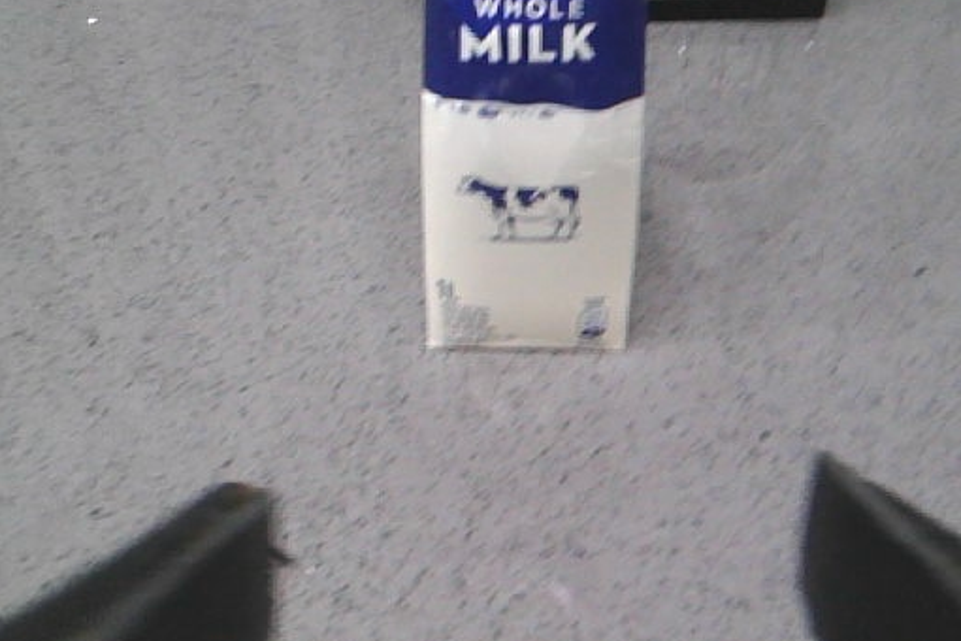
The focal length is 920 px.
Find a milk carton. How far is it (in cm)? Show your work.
Location: (532, 161)
Edge pixels: (420, 129), (642, 134)
Span in pixels = √((642 − 420)² + (134 − 129)²) = 222 px
Real span ≈ 6.6 cm
Depth = focal length × real span ÷ span in pixels = 920 × 6.6 ÷ 222 = 27.4 cm
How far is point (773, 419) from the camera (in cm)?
32.6
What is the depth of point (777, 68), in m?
0.505
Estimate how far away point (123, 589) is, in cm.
8.0
